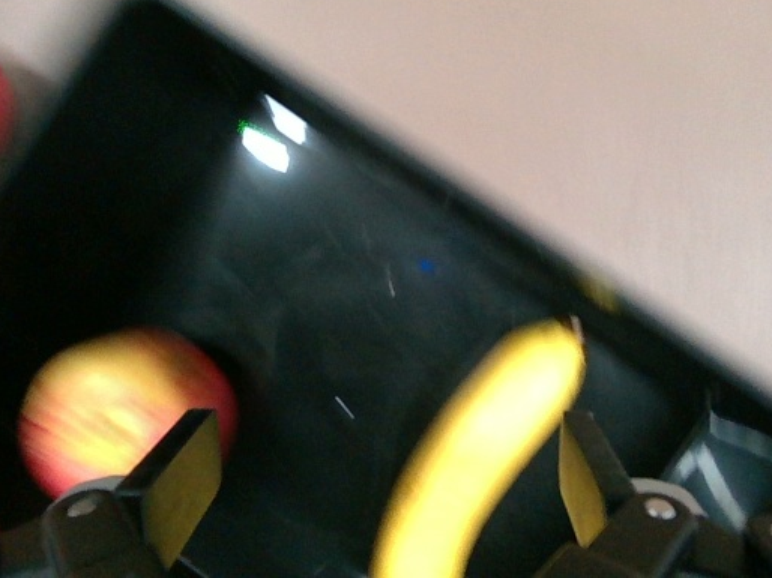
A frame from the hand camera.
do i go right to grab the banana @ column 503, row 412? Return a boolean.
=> True
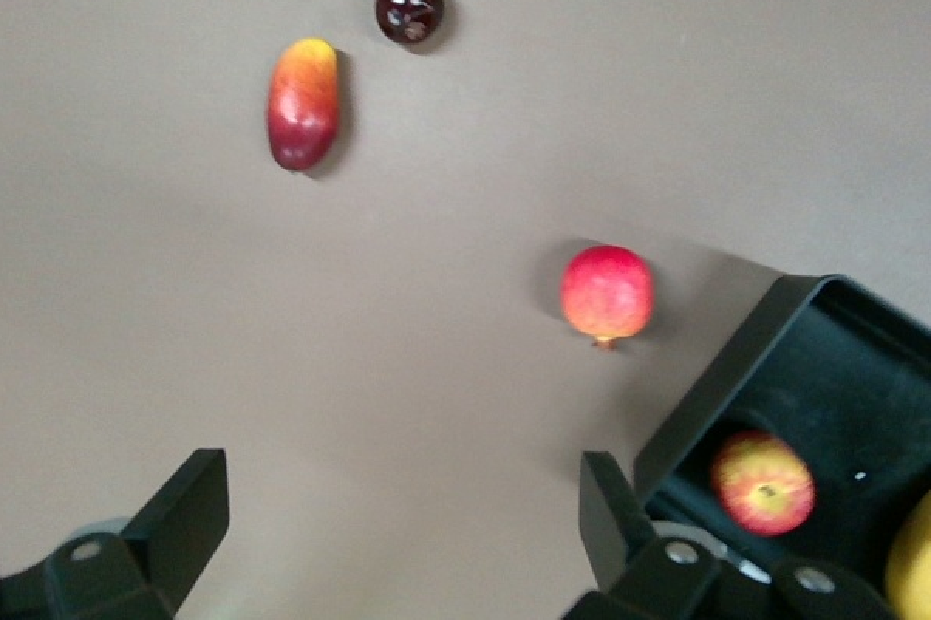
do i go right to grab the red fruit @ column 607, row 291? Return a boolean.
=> True
